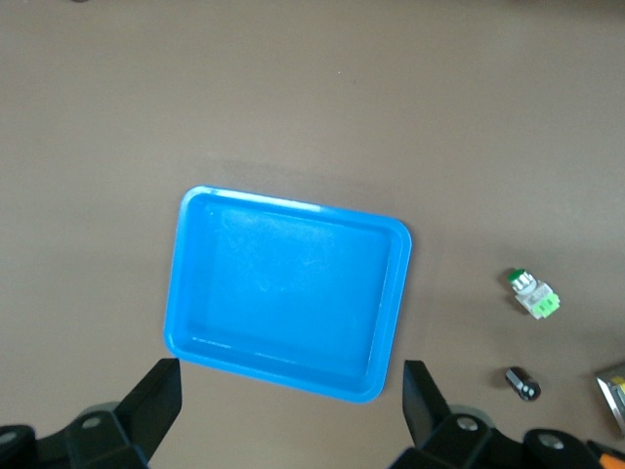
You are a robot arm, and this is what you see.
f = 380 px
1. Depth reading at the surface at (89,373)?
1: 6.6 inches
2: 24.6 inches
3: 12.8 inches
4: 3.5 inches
2: 24.6 inches
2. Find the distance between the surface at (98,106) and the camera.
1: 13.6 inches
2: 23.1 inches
2: 23.1 inches
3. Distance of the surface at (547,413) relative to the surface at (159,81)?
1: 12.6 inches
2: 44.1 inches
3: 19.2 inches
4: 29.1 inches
4: 29.1 inches
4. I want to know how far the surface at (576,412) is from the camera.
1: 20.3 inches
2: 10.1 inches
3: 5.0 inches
1: 20.3 inches
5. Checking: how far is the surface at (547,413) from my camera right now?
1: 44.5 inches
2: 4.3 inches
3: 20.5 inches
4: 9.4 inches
3: 20.5 inches
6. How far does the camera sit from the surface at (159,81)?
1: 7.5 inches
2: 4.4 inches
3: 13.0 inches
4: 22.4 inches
4: 22.4 inches
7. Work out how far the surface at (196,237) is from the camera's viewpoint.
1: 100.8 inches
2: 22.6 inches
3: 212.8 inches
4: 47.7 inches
2: 22.6 inches
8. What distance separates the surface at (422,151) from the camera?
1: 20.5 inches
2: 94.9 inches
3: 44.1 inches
1: 20.5 inches
